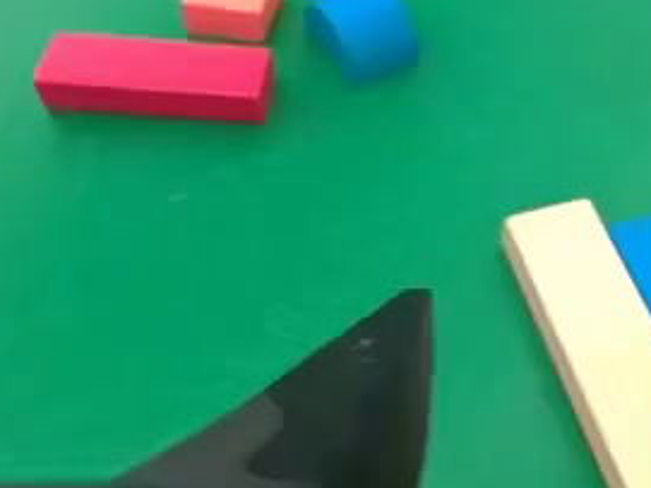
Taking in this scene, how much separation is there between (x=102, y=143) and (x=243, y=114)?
0.048 m

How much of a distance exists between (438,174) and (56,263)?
0.401 ft

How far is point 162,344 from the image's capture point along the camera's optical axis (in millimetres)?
241

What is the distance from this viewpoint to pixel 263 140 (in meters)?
0.283

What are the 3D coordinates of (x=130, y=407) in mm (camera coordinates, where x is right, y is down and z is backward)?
(-51, 44, -231)

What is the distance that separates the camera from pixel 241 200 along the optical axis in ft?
0.880

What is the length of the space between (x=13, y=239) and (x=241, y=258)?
7.0 cm

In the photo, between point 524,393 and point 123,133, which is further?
point 123,133

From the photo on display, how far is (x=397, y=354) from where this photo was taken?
85 mm

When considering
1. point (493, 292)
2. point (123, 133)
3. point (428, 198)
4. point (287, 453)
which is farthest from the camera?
point (123, 133)

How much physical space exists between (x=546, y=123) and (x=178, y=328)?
144mm

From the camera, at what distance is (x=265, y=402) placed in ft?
0.247

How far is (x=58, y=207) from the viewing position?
10.71 inches

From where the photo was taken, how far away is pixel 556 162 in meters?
0.267

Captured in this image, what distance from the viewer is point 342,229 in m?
0.259

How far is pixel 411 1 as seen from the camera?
0.320 m

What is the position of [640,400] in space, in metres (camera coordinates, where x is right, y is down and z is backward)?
(0.084, 0.043, -0.199)

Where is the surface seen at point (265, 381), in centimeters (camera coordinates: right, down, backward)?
(-1.5, 3.8, -23.2)

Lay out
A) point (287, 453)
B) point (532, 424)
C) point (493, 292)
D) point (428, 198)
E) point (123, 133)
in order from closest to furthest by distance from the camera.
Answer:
point (287, 453) < point (532, 424) < point (493, 292) < point (428, 198) < point (123, 133)

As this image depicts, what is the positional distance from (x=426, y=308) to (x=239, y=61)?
0.653 ft

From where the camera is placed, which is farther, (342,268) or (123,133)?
(123,133)

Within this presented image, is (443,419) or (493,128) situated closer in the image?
(443,419)

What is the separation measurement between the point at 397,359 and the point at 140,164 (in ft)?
0.690
